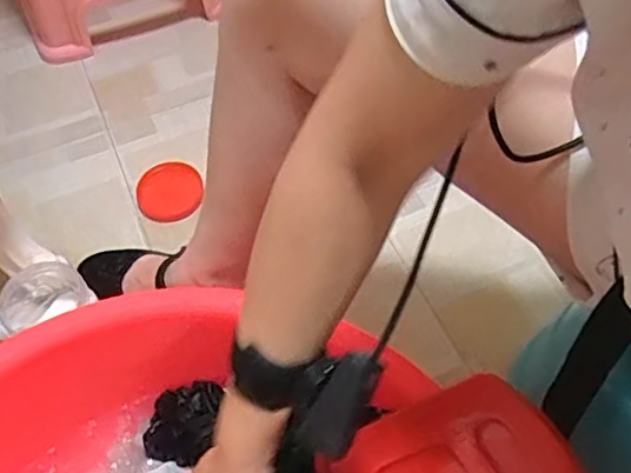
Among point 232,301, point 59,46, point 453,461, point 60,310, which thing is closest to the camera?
point 453,461

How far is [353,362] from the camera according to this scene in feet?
1.393

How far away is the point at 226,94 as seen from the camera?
55.9 centimetres

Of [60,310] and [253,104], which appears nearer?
[253,104]

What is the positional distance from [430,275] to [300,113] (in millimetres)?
352

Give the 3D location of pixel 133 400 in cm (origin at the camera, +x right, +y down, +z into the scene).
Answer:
(-19.8, 17.8, 71.1)

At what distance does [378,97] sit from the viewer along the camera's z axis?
13.47 inches

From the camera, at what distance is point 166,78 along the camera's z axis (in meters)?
1.080

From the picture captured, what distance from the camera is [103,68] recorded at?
3.606ft

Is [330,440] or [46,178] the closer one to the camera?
[330,440]

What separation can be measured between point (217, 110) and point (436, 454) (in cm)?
34.2

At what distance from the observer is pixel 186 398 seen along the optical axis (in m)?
0.694

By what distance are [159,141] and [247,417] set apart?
0.663 metres

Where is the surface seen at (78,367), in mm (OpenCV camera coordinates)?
(-237, 131, 650)

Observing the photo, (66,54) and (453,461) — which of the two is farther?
(66,54)

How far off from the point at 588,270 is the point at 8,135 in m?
0.872

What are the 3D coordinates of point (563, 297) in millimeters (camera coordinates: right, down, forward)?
(313, 77, 859)

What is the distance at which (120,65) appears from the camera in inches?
43.36

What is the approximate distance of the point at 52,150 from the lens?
101.0 centimetres

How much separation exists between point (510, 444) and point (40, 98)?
907 millimetres

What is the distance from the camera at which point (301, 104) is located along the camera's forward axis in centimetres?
53.1

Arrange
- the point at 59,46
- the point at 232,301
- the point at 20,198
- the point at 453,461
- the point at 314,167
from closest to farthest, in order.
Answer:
1. the point at 314,167
2. the point at 453,461
3. the point at 232,301
4. the point at 20,198
5. the point at 59,46

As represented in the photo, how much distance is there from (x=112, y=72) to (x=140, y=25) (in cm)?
14.3
